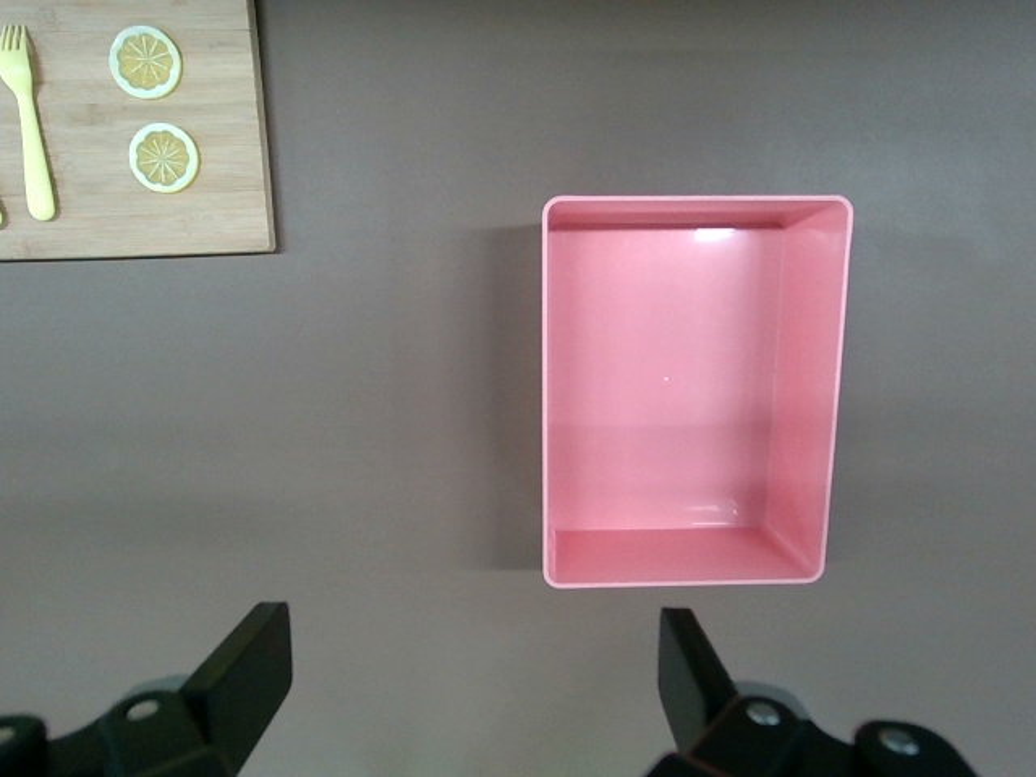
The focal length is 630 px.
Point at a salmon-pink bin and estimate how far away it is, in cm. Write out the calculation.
Location: (696, 308)
Opposite edges: (543, 391), (837, 391)
Apparent size = 837 - 543 = 294 px
Real size ~ 25.7 cm
Depth = focal length * real size / apparent size = 630 * 25.7 / 294 = 55.1 cm
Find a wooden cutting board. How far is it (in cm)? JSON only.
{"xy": [109, 217], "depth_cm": 56.2}
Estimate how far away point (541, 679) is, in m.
0.659
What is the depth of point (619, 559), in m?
0.568
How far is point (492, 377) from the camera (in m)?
0.602
